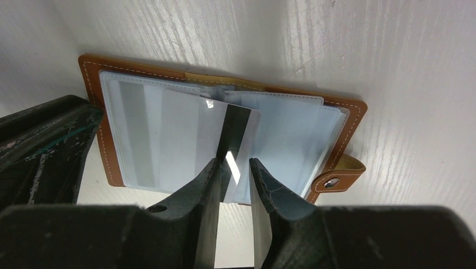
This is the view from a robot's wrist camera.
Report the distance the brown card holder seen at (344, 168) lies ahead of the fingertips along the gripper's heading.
Roughly 0.6 centimetres ahead of the tips.
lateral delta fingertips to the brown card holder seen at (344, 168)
From here, 7.5 centimetres right.
